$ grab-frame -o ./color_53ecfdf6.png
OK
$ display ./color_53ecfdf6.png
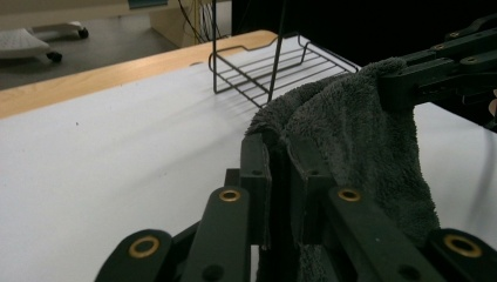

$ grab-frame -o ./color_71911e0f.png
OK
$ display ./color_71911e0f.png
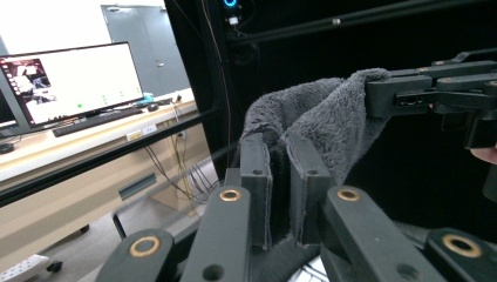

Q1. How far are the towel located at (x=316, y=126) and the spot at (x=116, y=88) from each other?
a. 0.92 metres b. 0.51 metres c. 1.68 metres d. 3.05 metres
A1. c. 1.68 metres

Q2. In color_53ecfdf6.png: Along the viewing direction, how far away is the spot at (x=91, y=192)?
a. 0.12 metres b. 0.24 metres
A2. b. 0.24 metres

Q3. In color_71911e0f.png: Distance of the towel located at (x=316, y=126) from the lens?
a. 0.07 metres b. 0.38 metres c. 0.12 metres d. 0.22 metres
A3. c. 0.12 metres

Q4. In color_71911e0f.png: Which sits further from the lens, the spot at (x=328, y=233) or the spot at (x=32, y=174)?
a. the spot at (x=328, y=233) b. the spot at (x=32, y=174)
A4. b. the spot at (x=32, y=174)

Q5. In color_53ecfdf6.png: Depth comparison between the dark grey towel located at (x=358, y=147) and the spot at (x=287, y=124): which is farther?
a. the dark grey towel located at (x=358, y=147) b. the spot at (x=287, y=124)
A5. a. the dark grey towel located at (x=358, y=147)

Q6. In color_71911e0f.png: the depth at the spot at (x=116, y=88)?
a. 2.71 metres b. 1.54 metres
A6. b. 1.54 metres

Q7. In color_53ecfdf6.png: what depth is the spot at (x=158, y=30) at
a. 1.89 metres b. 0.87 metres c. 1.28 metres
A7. a. 1.89 metres

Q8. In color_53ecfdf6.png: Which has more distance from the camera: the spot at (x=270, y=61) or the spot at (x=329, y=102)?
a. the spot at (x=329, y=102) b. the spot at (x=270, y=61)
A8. b. the spot at (x=270, y=61)

